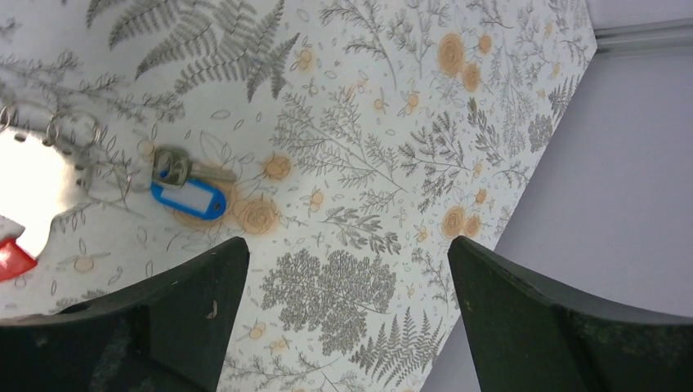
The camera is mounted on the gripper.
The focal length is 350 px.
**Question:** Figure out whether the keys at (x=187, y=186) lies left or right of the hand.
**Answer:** Left

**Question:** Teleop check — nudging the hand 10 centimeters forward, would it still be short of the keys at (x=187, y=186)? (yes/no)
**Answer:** No

